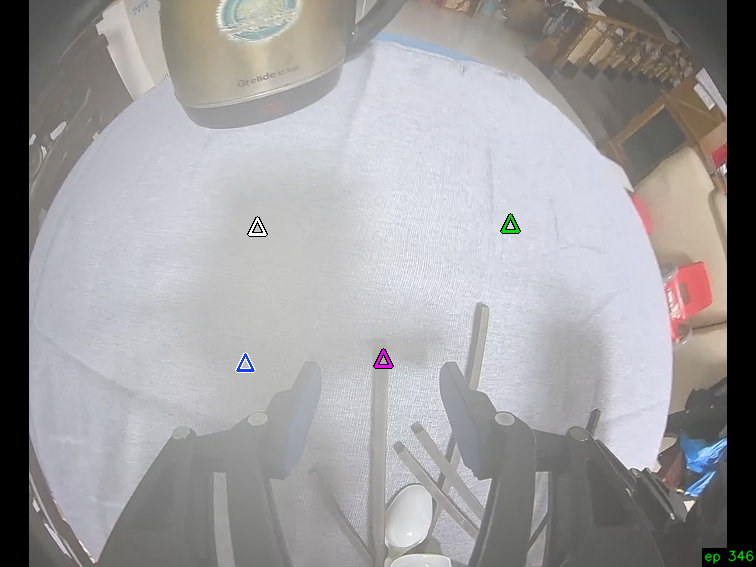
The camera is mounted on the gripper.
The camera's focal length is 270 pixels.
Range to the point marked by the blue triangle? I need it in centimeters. That's 12.1 cm.
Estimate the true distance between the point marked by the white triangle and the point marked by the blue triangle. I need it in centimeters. Close to 7.4 cm.
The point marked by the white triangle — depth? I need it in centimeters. 13.6 cm.
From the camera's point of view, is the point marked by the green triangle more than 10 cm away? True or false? true
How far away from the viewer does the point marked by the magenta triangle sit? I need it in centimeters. The depth is 13.3 cm.
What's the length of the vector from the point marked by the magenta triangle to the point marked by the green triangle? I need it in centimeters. About 12.6 cm apart.
